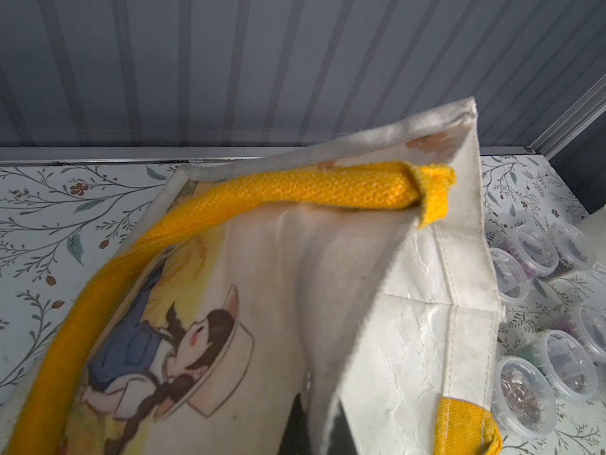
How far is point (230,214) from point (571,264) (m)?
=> 0.520 meters
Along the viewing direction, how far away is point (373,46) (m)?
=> 0.417 meters
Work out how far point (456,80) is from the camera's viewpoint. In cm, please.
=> 50.4 centimeters
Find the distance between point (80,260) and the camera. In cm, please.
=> 33.2 centimeters
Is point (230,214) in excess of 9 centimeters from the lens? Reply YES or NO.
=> YES
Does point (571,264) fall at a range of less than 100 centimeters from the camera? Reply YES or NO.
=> YES
